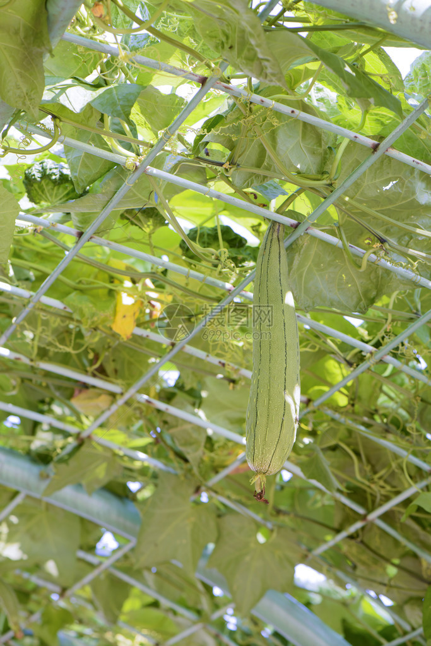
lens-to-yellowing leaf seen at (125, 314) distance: 5.4 ft.
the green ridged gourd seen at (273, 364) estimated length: 1.1 ft.
